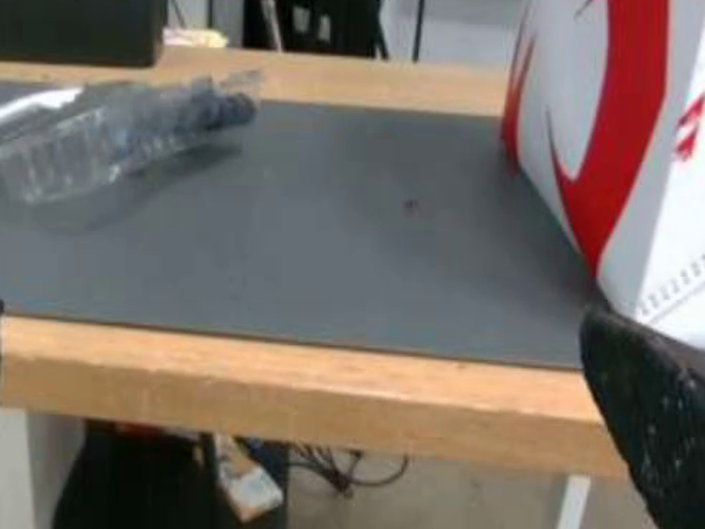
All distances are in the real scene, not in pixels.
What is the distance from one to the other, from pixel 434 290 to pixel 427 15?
264.2 centimetres

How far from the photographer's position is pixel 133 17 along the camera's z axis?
744 millimetres

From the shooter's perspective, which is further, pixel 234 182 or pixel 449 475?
pixel 449 475

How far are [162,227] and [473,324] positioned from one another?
18.4 cm

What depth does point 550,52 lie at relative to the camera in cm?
45.5

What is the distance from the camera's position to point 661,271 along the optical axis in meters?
0.349

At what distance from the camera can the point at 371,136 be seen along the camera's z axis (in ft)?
2.016

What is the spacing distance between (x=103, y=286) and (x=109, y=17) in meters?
0.474

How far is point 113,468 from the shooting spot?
134.6 centimetres

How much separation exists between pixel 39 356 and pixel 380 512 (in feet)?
4.261

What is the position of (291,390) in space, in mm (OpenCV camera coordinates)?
(-27, 41, 298)

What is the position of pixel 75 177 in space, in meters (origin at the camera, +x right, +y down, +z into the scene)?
(-0.181, -0.043, 0.434)

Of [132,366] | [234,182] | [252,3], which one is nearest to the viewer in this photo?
[132,366]

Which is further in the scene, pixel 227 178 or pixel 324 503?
pixel 324 503

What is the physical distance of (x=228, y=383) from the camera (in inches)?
11.63

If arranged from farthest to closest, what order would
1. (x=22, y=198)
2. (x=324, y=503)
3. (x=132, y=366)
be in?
(x=324, y=503), (x=22, y=198), (x=132, y=366)

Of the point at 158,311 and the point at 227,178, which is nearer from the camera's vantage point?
the point at 158,311

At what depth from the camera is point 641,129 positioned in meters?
0.361

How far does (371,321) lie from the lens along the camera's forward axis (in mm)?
350

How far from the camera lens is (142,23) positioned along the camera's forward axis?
29.40 inches

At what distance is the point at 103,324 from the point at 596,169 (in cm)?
26.6

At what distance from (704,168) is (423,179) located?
0.222 meters

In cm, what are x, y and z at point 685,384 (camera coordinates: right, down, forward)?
(4.5, 1.3, 10.6)
